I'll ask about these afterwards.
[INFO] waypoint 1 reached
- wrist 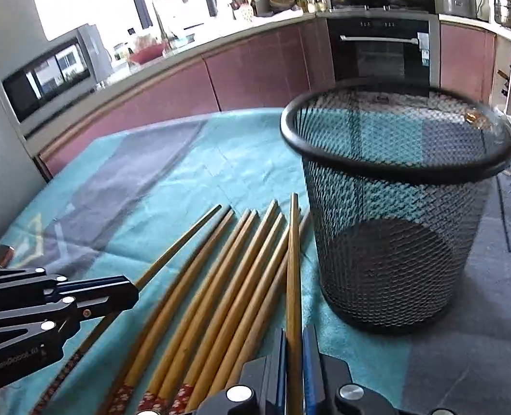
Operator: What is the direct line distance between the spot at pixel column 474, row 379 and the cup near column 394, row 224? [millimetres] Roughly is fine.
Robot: 91 millimeters
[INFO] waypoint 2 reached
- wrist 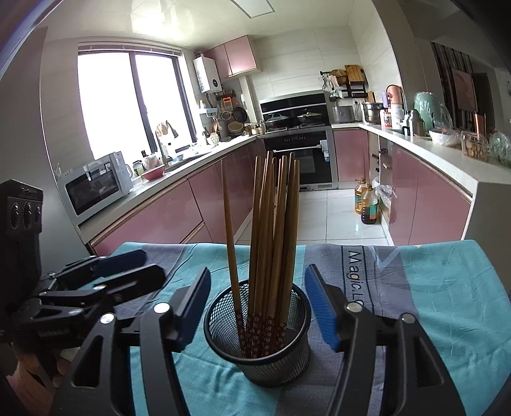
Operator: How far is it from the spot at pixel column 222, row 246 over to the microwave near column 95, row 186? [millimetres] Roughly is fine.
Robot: 821 millimeters
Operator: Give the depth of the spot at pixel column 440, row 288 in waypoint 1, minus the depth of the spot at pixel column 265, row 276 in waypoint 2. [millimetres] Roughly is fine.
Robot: -58 millimeters
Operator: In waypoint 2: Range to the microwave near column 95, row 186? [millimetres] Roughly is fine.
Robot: 716 millimeters
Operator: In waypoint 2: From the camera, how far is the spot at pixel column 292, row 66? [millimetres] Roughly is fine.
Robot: 2038 millimeters
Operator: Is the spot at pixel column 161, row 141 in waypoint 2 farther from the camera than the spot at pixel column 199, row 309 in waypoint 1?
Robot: Yes
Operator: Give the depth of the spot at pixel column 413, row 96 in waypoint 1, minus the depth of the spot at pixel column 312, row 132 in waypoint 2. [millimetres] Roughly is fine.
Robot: -1875 millimeters
